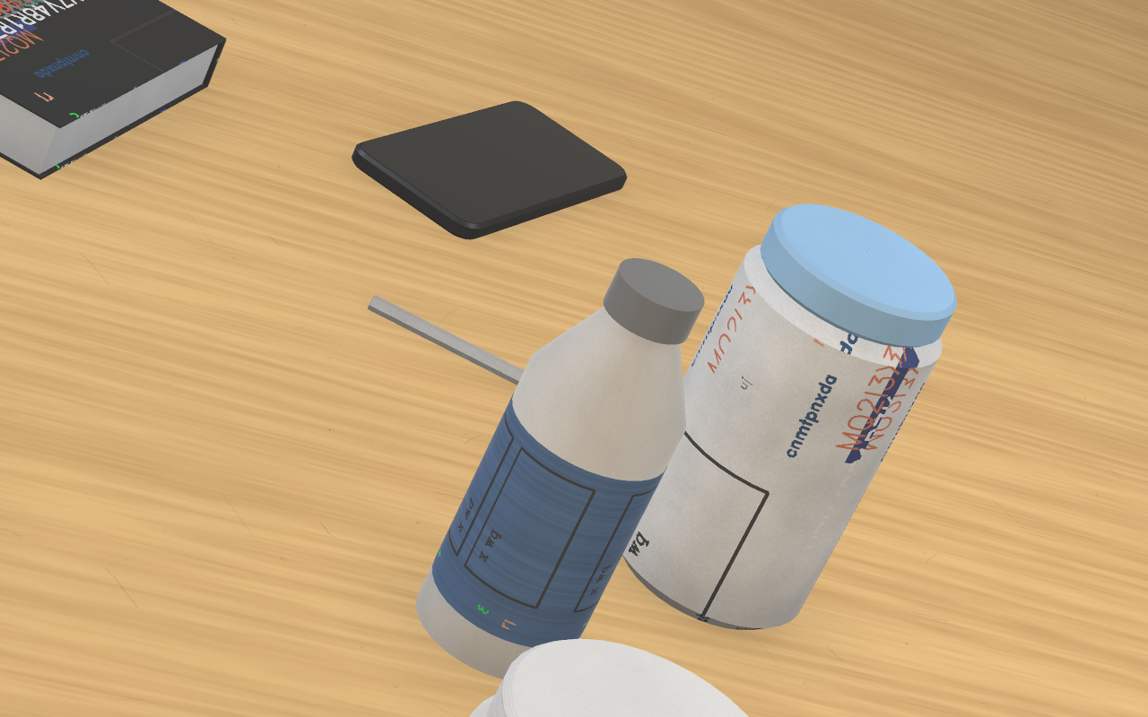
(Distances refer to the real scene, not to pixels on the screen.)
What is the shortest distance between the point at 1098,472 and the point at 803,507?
31.6 centimetres

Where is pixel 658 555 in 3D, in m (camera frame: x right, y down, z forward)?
(0.030, 0.071, 1.077)

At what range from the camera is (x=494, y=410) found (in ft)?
3.793

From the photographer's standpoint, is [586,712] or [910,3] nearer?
[586,712]

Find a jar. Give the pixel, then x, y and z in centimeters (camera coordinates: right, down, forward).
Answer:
(789,415), at (7.5, 2.0, 104.0)

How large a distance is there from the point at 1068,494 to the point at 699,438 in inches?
11.75

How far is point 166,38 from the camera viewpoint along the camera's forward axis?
1.260m

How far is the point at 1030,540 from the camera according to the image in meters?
1.250

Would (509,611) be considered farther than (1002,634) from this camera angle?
No

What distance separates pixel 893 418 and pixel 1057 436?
1.037ft

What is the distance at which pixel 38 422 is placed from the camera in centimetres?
101.8

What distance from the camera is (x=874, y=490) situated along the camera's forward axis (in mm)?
1231

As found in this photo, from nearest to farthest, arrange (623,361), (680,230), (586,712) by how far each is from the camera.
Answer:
1. (586,712)
2. (623,361)
3. (680,230)

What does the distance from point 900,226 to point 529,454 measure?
55.6 cm

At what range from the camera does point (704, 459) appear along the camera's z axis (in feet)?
3.475

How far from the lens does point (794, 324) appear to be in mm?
1029

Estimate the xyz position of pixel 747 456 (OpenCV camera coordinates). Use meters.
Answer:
(0.061, 0.034, 1.050)

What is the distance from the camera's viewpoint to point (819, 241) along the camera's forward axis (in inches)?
41.20
